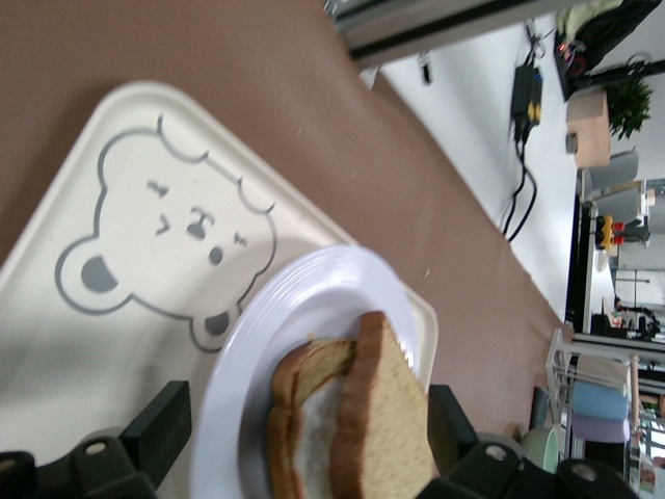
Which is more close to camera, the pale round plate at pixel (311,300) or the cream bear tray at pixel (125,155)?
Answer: the cream bear tray
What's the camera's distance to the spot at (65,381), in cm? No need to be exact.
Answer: 17 cm
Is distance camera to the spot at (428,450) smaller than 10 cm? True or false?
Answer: false
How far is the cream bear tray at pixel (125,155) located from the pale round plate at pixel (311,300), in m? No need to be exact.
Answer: 0.13 m
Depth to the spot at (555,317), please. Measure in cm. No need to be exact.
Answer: 106 cm
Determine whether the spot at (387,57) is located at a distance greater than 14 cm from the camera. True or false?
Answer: true
